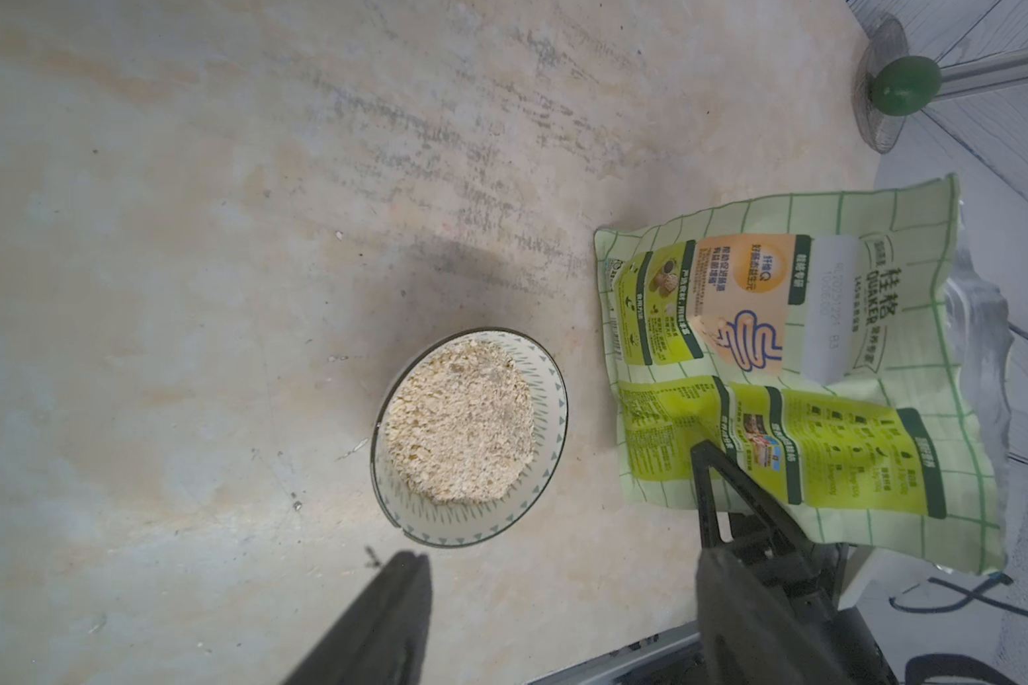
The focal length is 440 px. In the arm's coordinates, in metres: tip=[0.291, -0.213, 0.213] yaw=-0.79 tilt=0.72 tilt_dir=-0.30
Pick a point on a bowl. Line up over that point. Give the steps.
Bowl: pixel (548, 434)
Spot straight below the gripper: (333, 363)
Offset right in the picture ≈ 0.111 m
Offset up in the picture ≈ -0.049 m
Picture right, in the arm's axes = (cos(yaw), sin(yaw)) = (cos(-0.79), sin(-0.79)) = (0.704, -0.710)
Picture up, in the arm's axes = (-sin(yaw), cos(yaw)) = (0.710, 0.704)
Move = offset right · picture right + offset up · picture up = 0.111 · (0.704, -0.710) + (-0.049) · (0.710, 0.704) = (0.043, -0.113) m
Target = tip + move = (0.291, -0.213) + (0.043, -0.113) = (0.334, -0.326) m
Length of the move = √(0.043² + (-0.113)²) = 0.121 m
Lined up before moving (within 0.02 m)? 0.121 ≥ 0.02, so no
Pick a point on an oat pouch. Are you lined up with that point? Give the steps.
Oat pouch: pixel (792, 373)
Spot straight below the gripper: (333, 363)
Offset right in the picture ≈ 0.178 m
Offset up in the picture ≈ 0.001 m
Picture right, in the arm's axes = (cos(yaw), sin(yaw)) = (cos(-0.79), sin(-0.79)) = (0.704, -0.710)
Picture up, in the arm's axes = (-sin(yaw), cos(yaw)) = (0.710, 0.704)
Move = offset right · picture right + offset up · picture up = 0.178 · (0.704, -0.710) + 0.001 · (0.710, 0.704) = (0.126, -0.126) m
Target = tip + move = (0.291, -0.213) + (0.126, -0.126) = (0.417, -0.339) m
Length of the move = √(0.126² + (-0.126)²) = 0.178 m
Lined up (within 0.02 m)? 0.178 ≥ 0.02, so no
